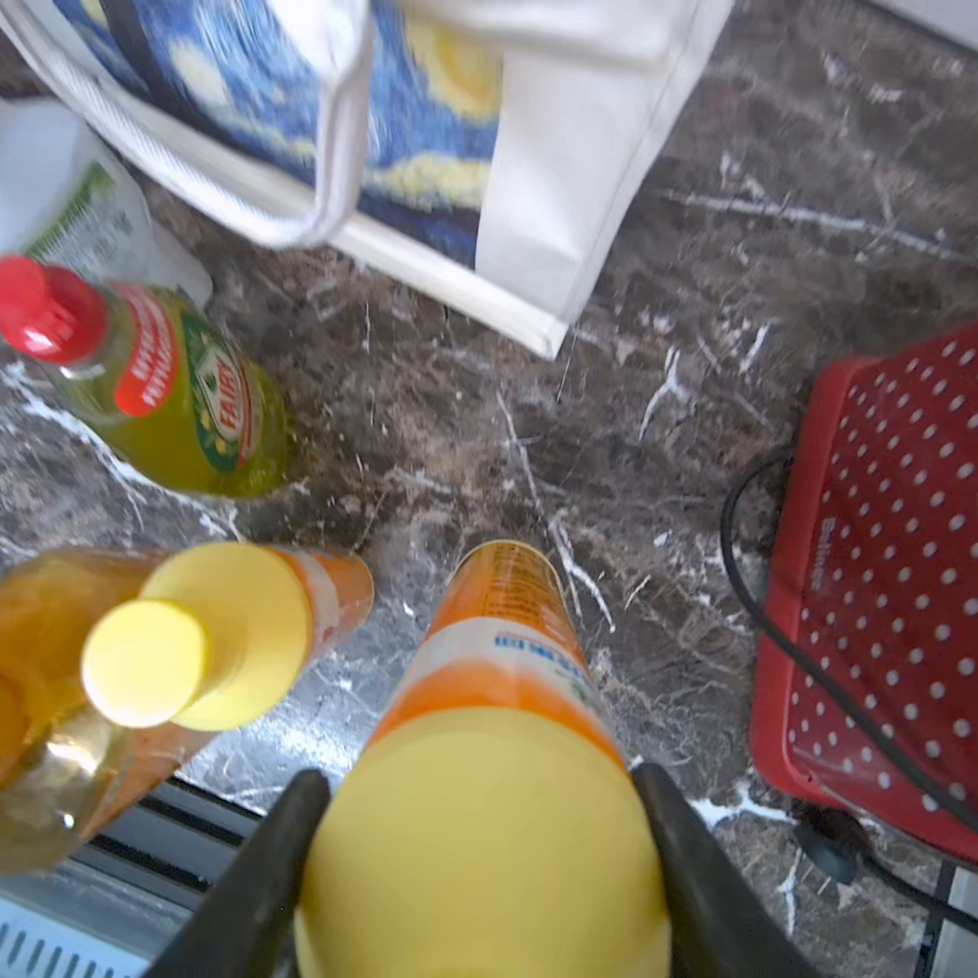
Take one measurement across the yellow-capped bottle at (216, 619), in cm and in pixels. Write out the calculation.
Real size ≈ 5.2 cm
Edge pixels: (165, 562), (285, 695)
Size in the image = √((285 - 165)² + (695 - 562)²) = 179 px
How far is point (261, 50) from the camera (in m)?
0.24
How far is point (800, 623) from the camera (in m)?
0.34
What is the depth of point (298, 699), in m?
0.35
